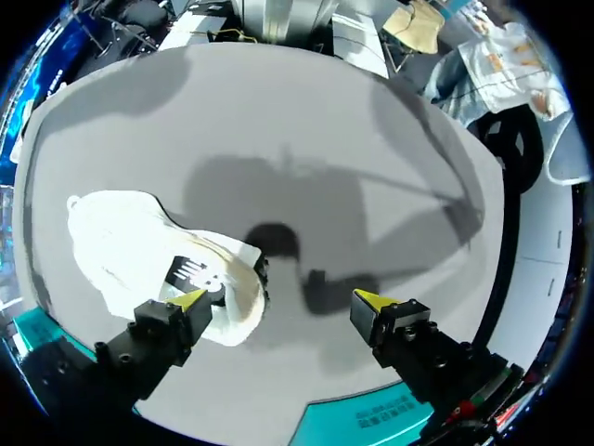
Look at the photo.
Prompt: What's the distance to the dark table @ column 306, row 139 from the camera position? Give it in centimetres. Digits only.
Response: 23.4

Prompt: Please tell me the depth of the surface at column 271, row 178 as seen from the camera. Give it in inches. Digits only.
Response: 9.0

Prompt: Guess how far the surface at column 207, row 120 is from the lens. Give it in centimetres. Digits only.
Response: 21.1

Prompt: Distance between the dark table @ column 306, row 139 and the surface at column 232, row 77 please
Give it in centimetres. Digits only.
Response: 14.3

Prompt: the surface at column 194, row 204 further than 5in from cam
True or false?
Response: true

